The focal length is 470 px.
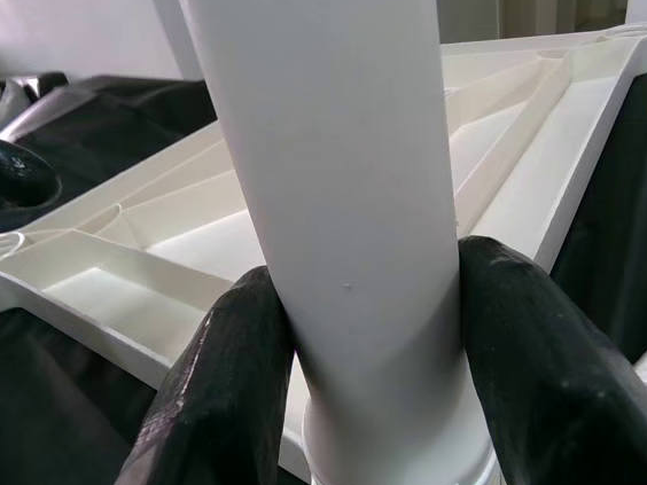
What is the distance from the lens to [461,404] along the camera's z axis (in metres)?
0.09

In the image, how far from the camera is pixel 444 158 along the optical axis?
7.5 centimetres

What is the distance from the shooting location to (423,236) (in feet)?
0.24

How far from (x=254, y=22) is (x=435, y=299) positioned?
0.05 m

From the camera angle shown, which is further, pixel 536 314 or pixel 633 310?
pixel 633 310

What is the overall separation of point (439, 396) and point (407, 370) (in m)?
0.01

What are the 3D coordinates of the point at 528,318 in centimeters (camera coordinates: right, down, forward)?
(2.9, 1.1, 6.4)

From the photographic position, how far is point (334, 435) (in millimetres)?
92

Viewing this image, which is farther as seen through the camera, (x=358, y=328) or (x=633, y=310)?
(x=633, y=310)

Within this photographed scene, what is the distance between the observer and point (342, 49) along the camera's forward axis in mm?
63

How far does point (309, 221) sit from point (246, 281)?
0.02 m

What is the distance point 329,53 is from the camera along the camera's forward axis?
63 mm

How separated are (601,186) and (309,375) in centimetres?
26.4

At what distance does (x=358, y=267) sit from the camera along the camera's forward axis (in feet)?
0.24

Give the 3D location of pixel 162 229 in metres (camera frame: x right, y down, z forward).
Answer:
(-0.119, -0.009, 0.345)

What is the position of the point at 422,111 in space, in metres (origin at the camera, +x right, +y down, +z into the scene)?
(0.015, -0.020, 0.071)

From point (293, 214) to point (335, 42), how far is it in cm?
2.6

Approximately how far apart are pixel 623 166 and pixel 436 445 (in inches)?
11.37

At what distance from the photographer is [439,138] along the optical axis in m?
0.07

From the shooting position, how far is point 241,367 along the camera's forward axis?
6.4cm

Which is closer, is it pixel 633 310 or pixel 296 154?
pixel 296 154
